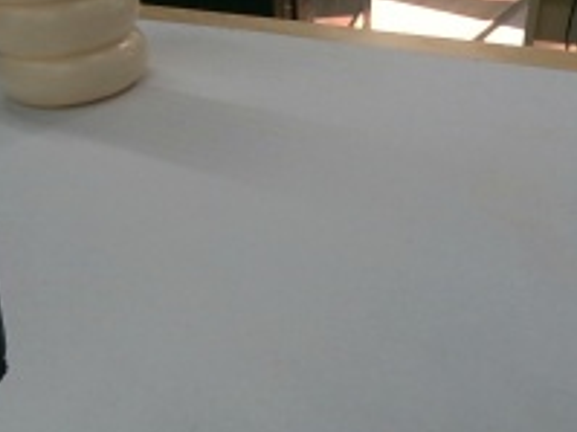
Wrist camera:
Q1. Depth of the spot at pixel (71, 65) from the viewer?
A1. 39.1 centimeters

Q2. What's the camera's distance to the spot at pixel (369, 102)?
A2. 38.1 centimeters

Q3. What is the true 3D distance from the spot at pixel (276, 331) to the spot at pixel (247, 13)?
A3. 156.4 centimeters

Q4. Which is farther away in this picture, the spot at pixel (247, 13) or the spot at pixel (514, 317)?
A4. the spot at pixel (247, 13)

